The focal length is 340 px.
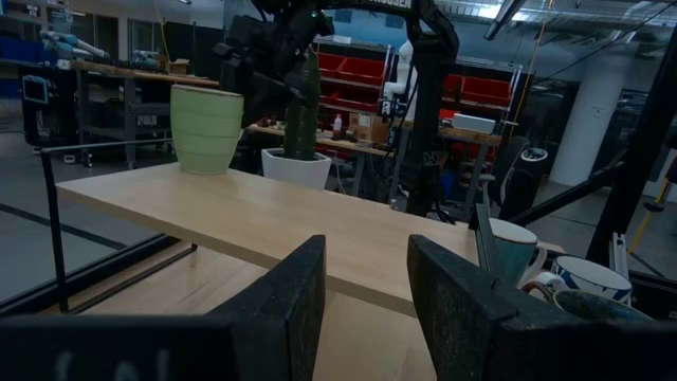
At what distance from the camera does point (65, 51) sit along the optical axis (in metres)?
3.10

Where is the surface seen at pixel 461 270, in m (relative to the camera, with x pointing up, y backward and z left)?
(-0.018, -0.079, -0.028)

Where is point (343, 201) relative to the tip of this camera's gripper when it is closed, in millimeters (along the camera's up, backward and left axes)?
(9, -311, 7)

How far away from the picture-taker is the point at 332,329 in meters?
0.41

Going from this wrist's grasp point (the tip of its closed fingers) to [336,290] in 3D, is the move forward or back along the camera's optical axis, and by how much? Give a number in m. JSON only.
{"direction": "forward", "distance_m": 0.138}

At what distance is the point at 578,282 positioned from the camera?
41.4 centimetres

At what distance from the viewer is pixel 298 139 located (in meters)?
0.67

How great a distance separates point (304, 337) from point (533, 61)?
4.55 meters

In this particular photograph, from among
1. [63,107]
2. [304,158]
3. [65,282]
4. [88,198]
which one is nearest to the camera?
[88,198]

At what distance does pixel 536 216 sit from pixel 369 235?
0.51 metres

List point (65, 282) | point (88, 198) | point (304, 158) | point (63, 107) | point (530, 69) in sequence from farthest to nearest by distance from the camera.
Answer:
1. point (530, 69)
2. point (63, 107)
3. point (304, 158)
4. point (65, 282)
5. point (88, 198)

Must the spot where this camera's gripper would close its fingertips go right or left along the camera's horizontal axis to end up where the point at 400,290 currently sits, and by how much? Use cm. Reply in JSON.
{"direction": "right", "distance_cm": 3.2}

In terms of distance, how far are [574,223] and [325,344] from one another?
3.92m

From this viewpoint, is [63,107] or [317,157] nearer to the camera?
[317,157]

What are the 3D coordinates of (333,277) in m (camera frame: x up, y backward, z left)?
(-0.061, -0.247, 0.005)

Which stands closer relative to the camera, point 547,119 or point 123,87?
point 123,87

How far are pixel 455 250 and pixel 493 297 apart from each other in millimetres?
280

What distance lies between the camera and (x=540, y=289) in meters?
0.40

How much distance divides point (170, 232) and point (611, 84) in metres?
4.69

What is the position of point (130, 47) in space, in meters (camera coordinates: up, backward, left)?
(1.698, -3.934, 2.438)

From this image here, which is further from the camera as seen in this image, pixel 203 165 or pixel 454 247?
pixel 203 165

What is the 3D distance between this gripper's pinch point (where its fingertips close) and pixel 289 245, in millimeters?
182

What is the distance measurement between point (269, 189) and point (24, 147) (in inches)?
167.47

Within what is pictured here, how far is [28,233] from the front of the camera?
75.37 inches

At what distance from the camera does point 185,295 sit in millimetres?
423

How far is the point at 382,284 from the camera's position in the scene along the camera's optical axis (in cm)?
24.8

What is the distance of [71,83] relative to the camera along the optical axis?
10.045ft
